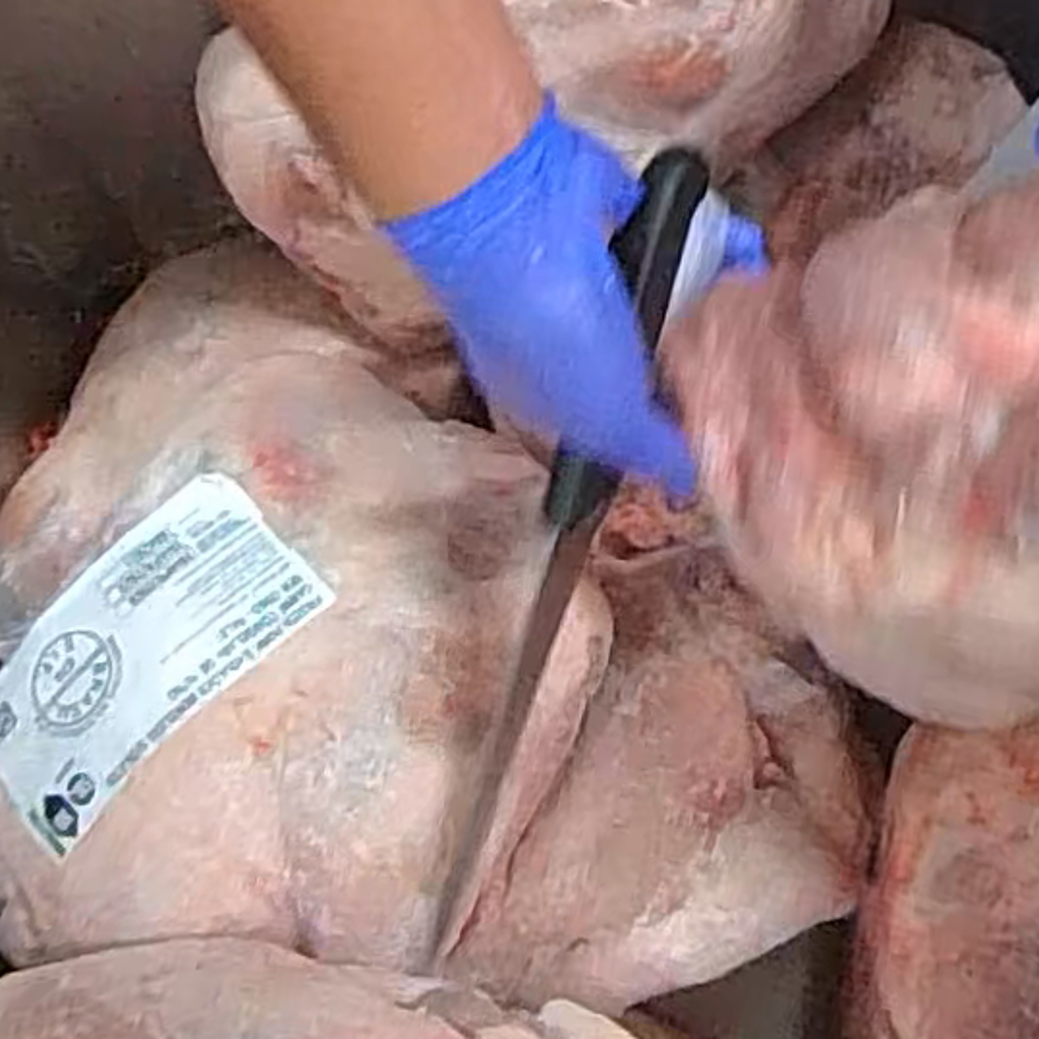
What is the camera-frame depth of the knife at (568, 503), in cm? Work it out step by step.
Opposite edges: (682, 144), (433, 964)
True size across the view ≈ 32.5 cm
Apparent size = √((682 − 433)² + (964 − 144)²) = 857 px
Focal length ≈ 1210 px
Distance from the camera = focal length × true size ÷ apparent size = 1210 × 32.5 ÷ 857 = 45.9 cm
